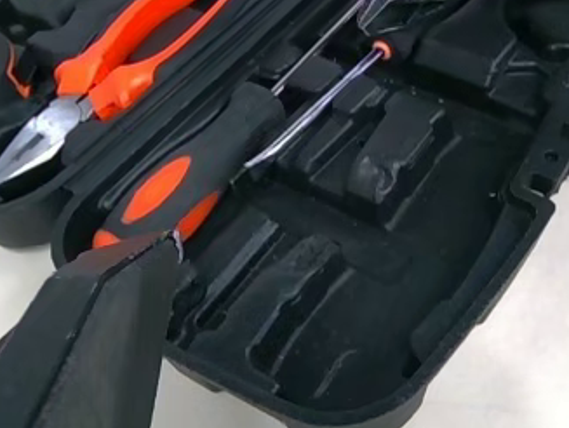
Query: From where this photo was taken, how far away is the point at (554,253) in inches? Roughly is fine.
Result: 10
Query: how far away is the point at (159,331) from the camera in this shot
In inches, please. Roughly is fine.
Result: 4
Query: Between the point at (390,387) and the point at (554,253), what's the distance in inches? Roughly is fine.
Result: 4
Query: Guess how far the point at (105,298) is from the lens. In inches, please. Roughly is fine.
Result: 3
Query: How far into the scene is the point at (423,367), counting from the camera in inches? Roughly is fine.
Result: 8
